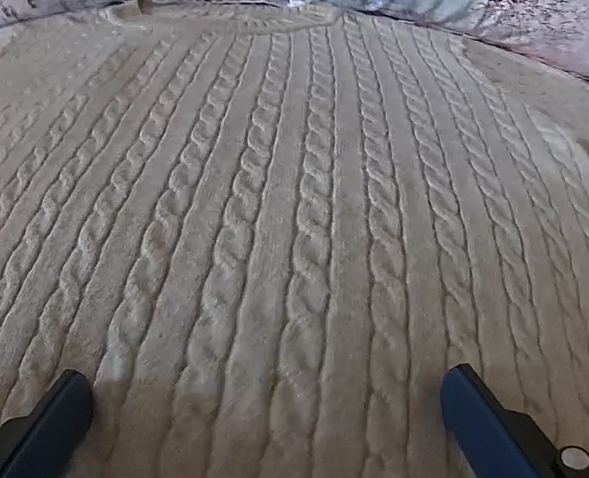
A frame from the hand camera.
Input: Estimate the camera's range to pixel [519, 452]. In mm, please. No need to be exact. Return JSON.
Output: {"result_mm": 67}
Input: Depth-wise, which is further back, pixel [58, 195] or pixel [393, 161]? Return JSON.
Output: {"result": "pixel [393, 161]"}
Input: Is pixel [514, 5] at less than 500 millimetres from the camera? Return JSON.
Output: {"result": true}
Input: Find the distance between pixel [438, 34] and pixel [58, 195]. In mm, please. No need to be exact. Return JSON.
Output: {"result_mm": 312}
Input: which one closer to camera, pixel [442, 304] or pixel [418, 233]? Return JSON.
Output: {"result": "pixel [442, 304]"}
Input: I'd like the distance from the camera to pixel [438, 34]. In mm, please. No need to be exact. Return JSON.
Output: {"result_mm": 313}
